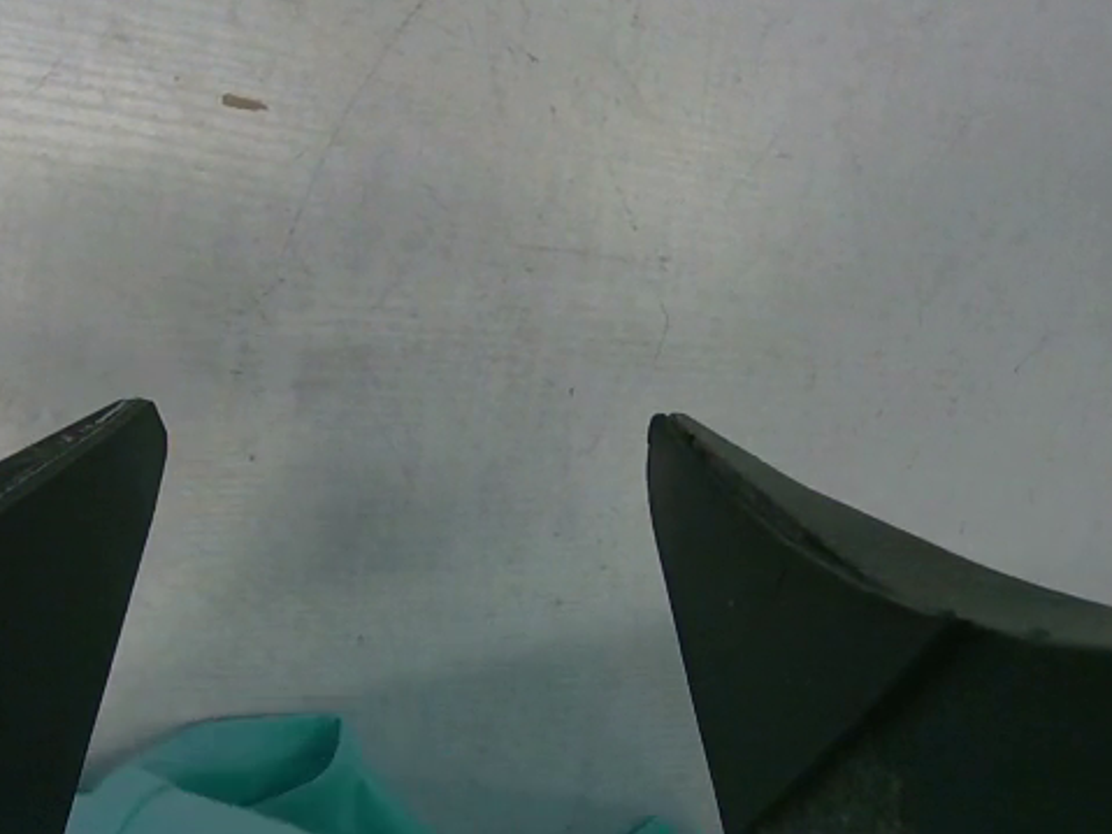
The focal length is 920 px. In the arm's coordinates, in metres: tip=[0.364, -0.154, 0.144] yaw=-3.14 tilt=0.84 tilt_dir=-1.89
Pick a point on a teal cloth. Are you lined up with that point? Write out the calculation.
Teal cloth: at (263, 791)
Where the gripper would land if it went straight down: (273, 337)
Error right in the picture ~ -0.004 m
Error up in the picture ~ -0.145 m
Picture right, in the arm's axes = (cos(yaw), sin(yaw)) = (cos(-3.14), sin(-3.14)) = (-1.000, -0.002)
Picture up, in the arm's axes = (-sin(yaw), cos(yaw)) = (0.002, -1.000)
Move = error right * picture right + error up * picture up = -0.004 * (-1.000, -0.002) + (-0.145) * (0.002, -1.000) = (0.004, 0.145) m
Goal = tip + move = (0.364, -0.154) + (0.004, 0.145) = (0.368, -0.009) m
Length of the move = sqrt(0.004**2 + 0.145**2) = 0.145 m
Lined up (within 0.02 m)? 0.145 >= 0.02, so no
